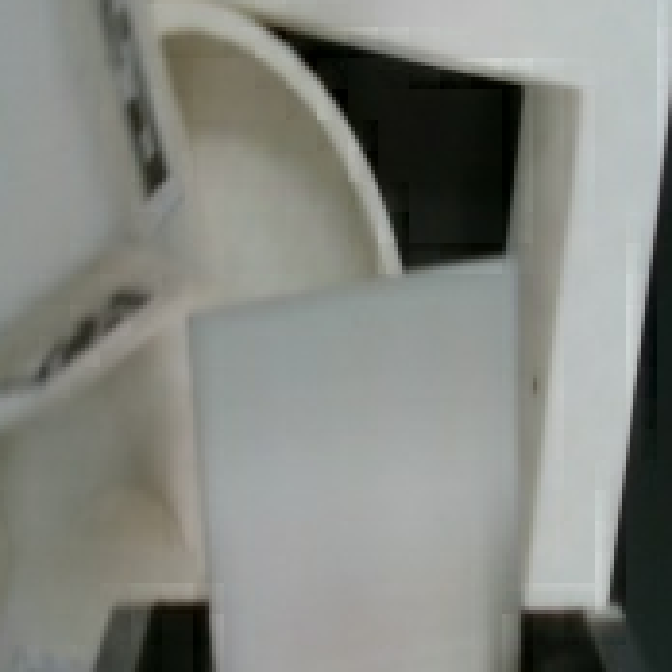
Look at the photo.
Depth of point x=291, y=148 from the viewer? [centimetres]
Approximately 14.2 centimetres.
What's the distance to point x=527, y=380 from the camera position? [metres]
Approximately 0.150 metres.
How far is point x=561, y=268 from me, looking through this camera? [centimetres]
Approximately 13.6 centimetres.
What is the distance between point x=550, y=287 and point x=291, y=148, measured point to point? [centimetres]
Approximately 6.2 centimetres.
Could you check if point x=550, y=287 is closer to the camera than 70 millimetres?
No.
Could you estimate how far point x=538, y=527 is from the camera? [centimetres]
Approximately 14.3 centimetres.
